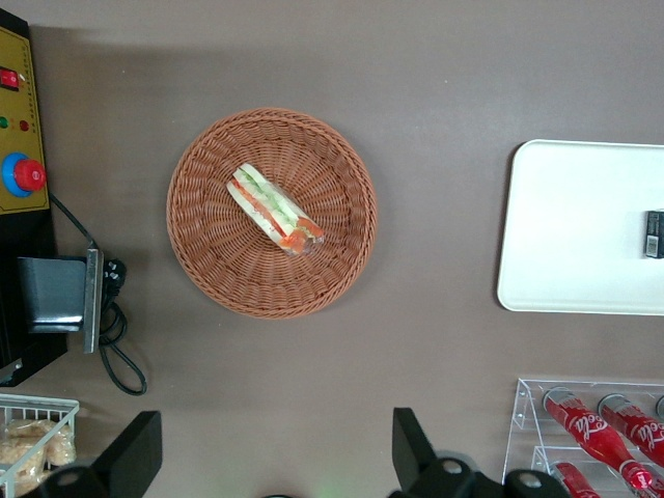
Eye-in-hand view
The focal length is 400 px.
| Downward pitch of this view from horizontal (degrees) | 79 |
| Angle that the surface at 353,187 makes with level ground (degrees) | 56 |
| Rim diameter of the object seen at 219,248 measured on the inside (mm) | 274 |
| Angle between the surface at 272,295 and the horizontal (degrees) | 48 |
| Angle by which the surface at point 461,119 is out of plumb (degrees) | 90 |
